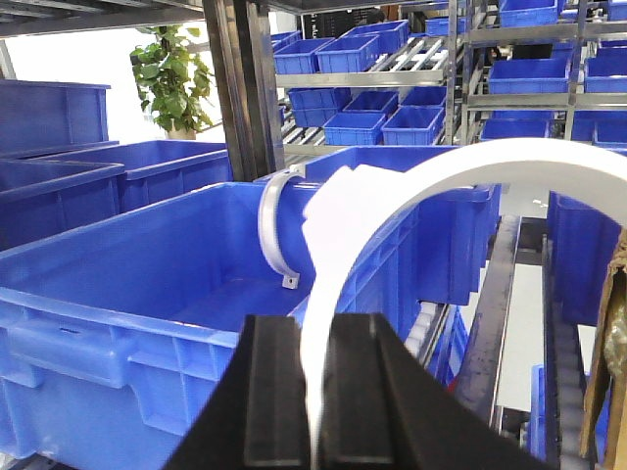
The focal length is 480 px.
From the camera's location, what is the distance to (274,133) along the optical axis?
1.023 metres

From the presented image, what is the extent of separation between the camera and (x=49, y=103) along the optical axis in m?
1.226

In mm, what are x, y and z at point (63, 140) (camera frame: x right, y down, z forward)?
(-650, -208, 1280)

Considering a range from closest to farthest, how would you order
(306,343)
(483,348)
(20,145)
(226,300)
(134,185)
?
1. (306,343)
2. (483,348)
3. (226,300)
4. (134,185)
5. (20,145)

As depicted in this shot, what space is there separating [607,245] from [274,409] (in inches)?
23.64

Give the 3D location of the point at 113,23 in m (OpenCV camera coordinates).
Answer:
(-0.481, -0.475, 1.184)

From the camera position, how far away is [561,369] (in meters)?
0.534

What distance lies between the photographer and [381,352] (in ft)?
0.317

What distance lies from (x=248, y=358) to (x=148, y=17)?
3.919 feet

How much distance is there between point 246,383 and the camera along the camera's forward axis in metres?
0.089

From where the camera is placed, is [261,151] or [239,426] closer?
[239,426]

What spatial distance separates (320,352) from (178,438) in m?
0.275

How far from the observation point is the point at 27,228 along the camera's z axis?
2.305 feet

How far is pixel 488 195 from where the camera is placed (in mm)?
619

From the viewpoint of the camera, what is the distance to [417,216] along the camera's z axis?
0.614 metres

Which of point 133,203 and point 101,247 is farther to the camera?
point 133,203

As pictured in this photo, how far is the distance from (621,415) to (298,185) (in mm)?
479

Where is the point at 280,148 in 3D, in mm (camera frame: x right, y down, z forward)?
(-68, -154, 1043)

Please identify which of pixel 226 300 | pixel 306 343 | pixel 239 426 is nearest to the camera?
pixel 239 426

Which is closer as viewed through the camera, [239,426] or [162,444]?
[239,426]

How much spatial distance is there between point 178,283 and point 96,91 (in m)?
0.895

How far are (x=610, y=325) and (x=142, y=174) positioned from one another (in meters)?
0.760

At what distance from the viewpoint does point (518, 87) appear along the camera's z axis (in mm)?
2906
